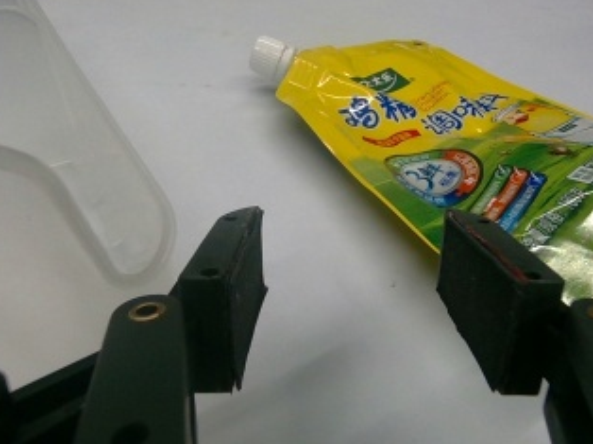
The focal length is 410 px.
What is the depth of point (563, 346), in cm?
6.7
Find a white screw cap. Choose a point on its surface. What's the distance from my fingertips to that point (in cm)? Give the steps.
Where the fingertips would meet: pixel (348, 244), depth ≈ 11.4 cm
White screw cap: pixel (272, 51), depth ≈ 21.4 cm
Ahead = object depth - fingertip depth = 21.4 - 11.4 = 10.0 cm
Right of the fingertips ≈ -3.1 cm
Down from the fingertips ≈ -9.4 cm
Total distance = √(ahead² + right² + down²) = √(10.0² + (-3.1)² + (-9.4)²) = 14.1 cm
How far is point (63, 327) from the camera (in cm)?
13.5
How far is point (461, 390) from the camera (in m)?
0.127
